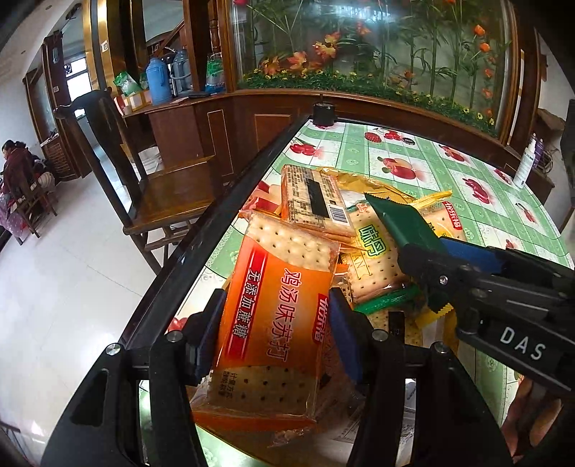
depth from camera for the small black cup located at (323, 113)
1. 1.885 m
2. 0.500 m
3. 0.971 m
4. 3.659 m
2
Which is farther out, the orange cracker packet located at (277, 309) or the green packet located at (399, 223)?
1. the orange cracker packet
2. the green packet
2
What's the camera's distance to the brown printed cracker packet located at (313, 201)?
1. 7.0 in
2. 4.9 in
1
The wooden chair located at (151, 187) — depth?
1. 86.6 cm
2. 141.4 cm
1
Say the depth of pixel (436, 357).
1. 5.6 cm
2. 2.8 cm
1
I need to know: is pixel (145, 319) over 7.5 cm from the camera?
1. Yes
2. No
1
